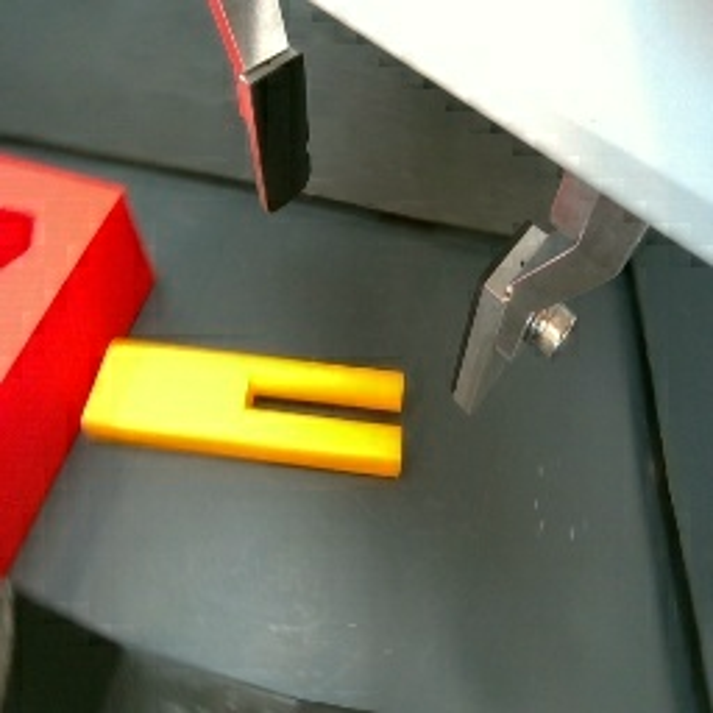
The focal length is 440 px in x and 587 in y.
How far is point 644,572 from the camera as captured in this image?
7.36 inches

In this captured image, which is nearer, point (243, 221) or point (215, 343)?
point (215, 343)

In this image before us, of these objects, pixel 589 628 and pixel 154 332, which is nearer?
pixel 589 628

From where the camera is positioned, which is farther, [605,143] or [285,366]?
[285,366]

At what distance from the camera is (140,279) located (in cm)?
24.3

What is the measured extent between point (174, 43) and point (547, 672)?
1.078ft

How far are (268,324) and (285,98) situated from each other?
0.122m

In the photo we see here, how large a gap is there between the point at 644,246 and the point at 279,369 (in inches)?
8.58

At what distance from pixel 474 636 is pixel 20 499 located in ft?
0.648

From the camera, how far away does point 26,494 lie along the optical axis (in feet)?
0.618

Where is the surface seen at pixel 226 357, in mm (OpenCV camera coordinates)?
(-61, 1, 217)

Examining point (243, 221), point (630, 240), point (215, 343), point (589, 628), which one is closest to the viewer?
point (630, 240)

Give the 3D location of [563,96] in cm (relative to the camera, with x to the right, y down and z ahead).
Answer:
(3.3, -3.0, 6.6)

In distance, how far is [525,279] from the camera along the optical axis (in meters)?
0.104

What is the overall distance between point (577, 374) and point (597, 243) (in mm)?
161

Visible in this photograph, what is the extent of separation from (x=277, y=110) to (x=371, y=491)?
12.9 cm

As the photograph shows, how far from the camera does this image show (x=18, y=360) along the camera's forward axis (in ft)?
0.573

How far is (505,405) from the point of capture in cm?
22.3

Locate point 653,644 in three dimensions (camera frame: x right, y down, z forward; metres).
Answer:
(0.124, 0.088, 0.175)

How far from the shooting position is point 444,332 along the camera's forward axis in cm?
24.3

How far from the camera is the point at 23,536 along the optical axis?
19.0 centimetres

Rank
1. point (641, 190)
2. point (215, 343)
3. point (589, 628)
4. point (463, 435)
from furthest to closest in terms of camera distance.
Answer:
point (215, 343)
point (463, 435)
point (589, 628)
point (641, 190)

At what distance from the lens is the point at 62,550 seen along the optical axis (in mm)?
189
